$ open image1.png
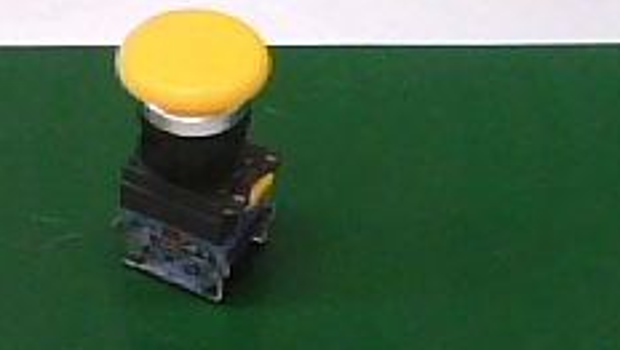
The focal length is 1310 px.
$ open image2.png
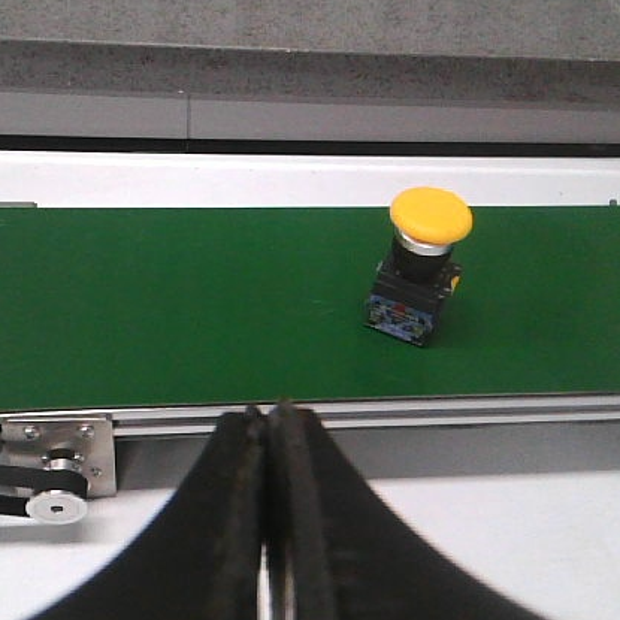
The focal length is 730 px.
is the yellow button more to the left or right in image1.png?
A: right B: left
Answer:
B
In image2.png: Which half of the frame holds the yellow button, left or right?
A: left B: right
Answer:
B
